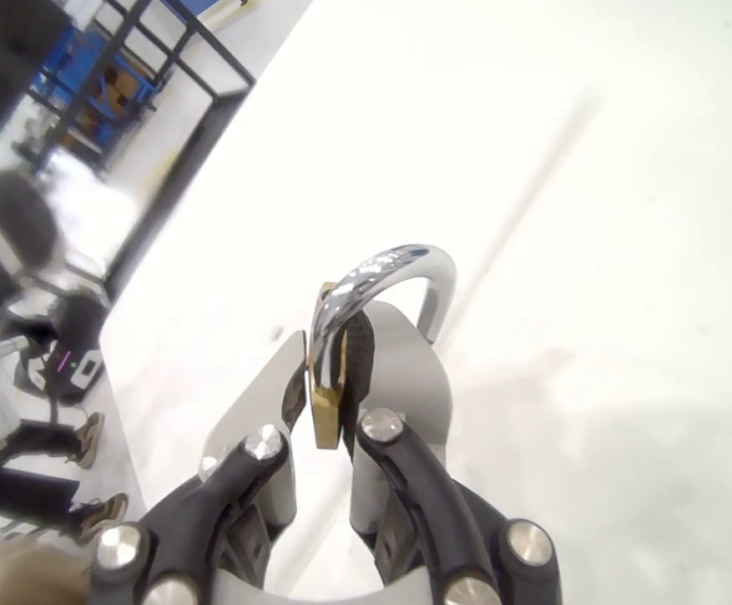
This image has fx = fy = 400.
**Question:** Camera-to-surface at (22, 228) range?
a) 20.8 cm
b) 5.7 cm
c) 39.6 cm
d) 10.9 cm
**Answer:** a

**Question:** Camera-to-surface at (256, 8) range?
a) 172.6 cm
b) 319.7 cm
**Answer:** b

**Question:** Camera-to-surface at (275, 306) range?
a) 58.0 cm
b) 13.4 cm
c) 120.5 cm
d) 27.9 cm
**Answer:** d

**Question:** Camera-to-surface at (647, 149) range?
a) 17.3 cm
b) 8.0 cm
**Answer:** a

**Question:** Camera-to-surface at (204, 12) range?
a) 100.4 cm
b) 363.0 cm
c) 190.9 cm
**Answer:** b

**Question:** Camera-to-surface at (306, 319) range?
a) 25.0 cm
b) 48.7 cm
**Answer:** a

**Question:** How far does the camera sit from the surface at (337, 48)?
a) 14.6 cm
b) 72.6 cm
c) 42.5 cm
d) 24.9 cm
**Answer:** c

**Question:** How far from the surface at (22, 228) is the surface at (306, 319)?
a) 25.9 cm
b) 16.7 cm
c) 10.8 cm
**Answer:** b

